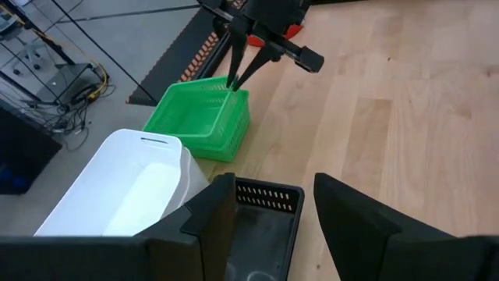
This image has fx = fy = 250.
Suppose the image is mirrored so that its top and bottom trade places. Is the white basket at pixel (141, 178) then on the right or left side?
left
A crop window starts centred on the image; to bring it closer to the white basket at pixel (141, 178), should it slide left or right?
left
